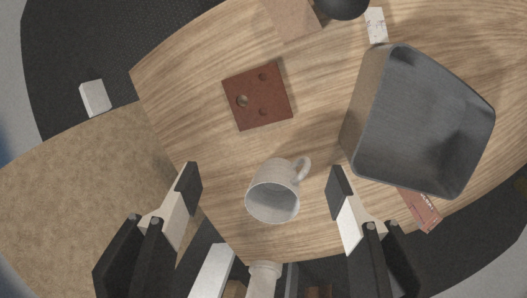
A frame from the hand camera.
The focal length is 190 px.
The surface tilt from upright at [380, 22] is 90 degrees.
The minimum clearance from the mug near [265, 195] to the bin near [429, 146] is 4.7cm.
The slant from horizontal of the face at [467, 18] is 0 degrees.
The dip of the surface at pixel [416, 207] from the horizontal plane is 90 degrees.
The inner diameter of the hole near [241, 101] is 1.9cm.
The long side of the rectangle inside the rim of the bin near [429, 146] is 23.0cm.
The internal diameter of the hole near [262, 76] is 1.2cm.
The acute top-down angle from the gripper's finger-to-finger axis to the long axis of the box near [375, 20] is 76 degrees.
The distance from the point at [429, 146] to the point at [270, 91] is 29.1cm.
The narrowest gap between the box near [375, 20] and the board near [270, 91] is 13.9cm.
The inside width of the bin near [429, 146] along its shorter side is 15.9cm.
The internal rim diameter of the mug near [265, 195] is 7.4cm.
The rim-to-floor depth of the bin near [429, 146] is 7.7cm.
